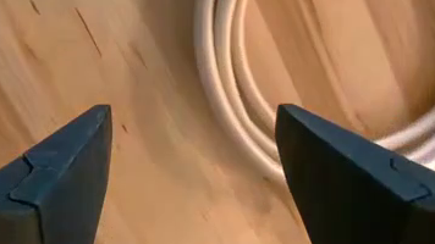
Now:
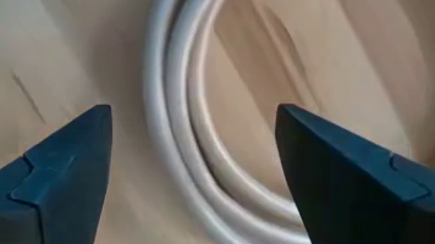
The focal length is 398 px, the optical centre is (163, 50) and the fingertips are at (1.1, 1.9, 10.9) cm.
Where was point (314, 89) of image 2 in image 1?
[326, 42]
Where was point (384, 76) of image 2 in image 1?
[383, 33]
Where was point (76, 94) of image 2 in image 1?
[131, 35]
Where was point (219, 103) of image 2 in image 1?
[250, 49]
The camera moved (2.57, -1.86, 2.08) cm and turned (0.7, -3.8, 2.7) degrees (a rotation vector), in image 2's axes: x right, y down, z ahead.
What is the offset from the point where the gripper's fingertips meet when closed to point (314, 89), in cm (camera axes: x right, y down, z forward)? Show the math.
Same point in image 1: (326, 42)
Lens distortion: small
With the camera's turn undone = (326, 42) rotated by (-0.7, 3.8, -2.7) degrees = (357, 38)
Parallax in y = 38 - 89 = -51 px
Pixels from centre = 38 - 50 = -12 px
Depth = (focal length · move down - pixels from centre · move ahead) / parallax = (398 · (-1.86) - (-12) · 2.08) / (-51) = (-740.28 - (-24.96)) / (-51) = -715.32 / (-51) = 14.0 cm
Right of the camera = (x - centre x) · depth / focal length = (314 - 163) · 14.0 / 398 = 5.3 cm
Down from the camera = (y - centre y) · depth / focal length = (89 - 50) · 14.0 / 398 = 1.4 cm
From the fingertips = (right, down, depth) - fingertips = (5.3, 1.4, 14.0) - (1.1, 1.9, 10.9) = (4.2, -0.5, 3.1) cm
Is that point where the fingertips would close? no
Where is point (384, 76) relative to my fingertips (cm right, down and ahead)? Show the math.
Same point in image 1: (383, 33)
Lens distortion: small
With the camera's turn undone = (383, 33) rotated by (-0.7, 3.8, -2.7) degrees = (418, 26)
Parallax in y = 26 - 76 = -50 px
Pixels from centre = 26 - 50 = -24 px
Depth = (focal length · move down - pixels from centre · move ahead) / parallax = (398 · (-1.86) - (-24) · 2.08) / (-50) = (-740.28 - (-49.92)) / (-50) = -690.36 / (-50) = 13.8 cm
Right of the camera = (x - centre x) · depth / focal length = (384 - 163) · 13.8 / 398 = 7.7 cm
Down from the camera = (y - centre y) · depth / focal length = (76 - 50) · 13.8 / 398 = 0.9 cm
From the fingertips = (right, down, depth) - fingertips = (7.7, 0.9, 13.8) - (1.1, 1.9, 10.9) = (6.6, -1.0, 2.9) cm
Is that point where the fingertips would close? no
